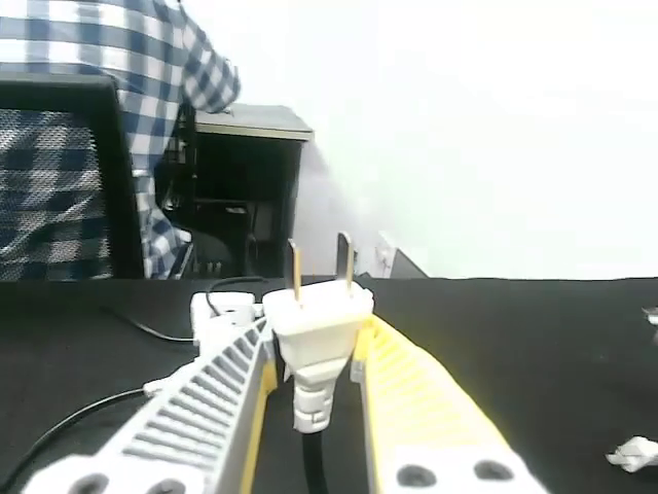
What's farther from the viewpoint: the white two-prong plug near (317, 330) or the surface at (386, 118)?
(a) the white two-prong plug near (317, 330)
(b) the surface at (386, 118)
(b) the surface at (386, 118)
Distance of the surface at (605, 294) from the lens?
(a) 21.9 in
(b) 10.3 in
(a) 21.9 in
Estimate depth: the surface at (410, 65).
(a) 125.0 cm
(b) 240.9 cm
(a) 125.0 cm
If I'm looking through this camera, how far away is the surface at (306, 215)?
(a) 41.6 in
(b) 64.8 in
(b) 64.8 in
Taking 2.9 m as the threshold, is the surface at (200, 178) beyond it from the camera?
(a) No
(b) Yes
(a) No
